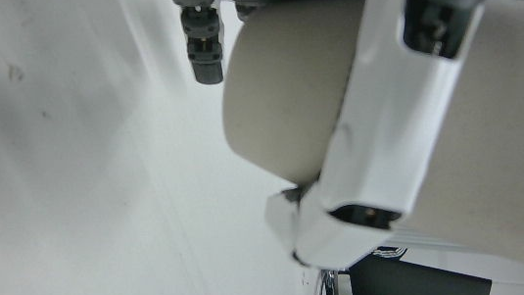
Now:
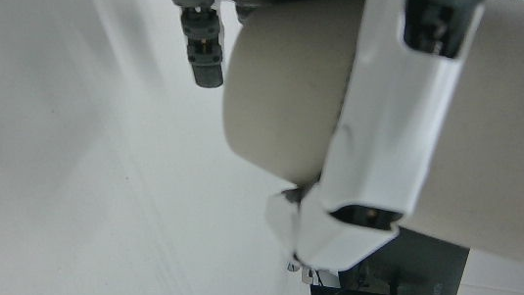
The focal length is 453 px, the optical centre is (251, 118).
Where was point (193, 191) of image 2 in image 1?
[232, 255]
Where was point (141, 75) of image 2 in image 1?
[189, 154]
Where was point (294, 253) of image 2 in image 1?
on the gripper
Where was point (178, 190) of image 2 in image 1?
[220, 257]
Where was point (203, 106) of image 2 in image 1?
[237, 172]
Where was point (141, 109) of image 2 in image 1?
[189, 185]
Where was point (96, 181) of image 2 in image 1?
[156, 260]
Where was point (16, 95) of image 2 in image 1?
[97, 192]
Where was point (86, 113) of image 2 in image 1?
[148, 197]
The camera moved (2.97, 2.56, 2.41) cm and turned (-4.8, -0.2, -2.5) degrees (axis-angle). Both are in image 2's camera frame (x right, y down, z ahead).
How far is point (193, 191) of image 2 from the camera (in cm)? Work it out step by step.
Match in image 1: (232, 255)
Lens distortion: small
Corrected for the turn = (232, 255) rotated by (4.8, 0.2, 2.5) degrees = (229, 214)
Parallax in x = 229 - 193 = 36 px
Pixels from centre = 229 - 251 = -22 px
Depth = (focal length * move right - pixels from centre * move ahead) / parallax = (453 * 2.97 - (-22) * 2.41) / 36 = (1345.41 - (-53.02)) / 36 = 1398.43 / 36 = 38.8 cm
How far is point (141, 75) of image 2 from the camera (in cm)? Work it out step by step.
Match in image 1: (189, 154)
Lens distortion: small
Corrected for the turn = (189, 154) rotated by (4.8, 0.2, 2.5) degrees = (190, 113)
Parallax in x = 190 - 141 = 49 px
Pixels from centre = 190 - 251 = -61 px
Depth = (focal length * move right - pixels from centre * move ahead) / parallax = (453 * 2.97 - (-61) * 2.41) / 49 = (1345.41 - (-147.01)) / 49 = 1492.42 / 49 = 30.5 cm
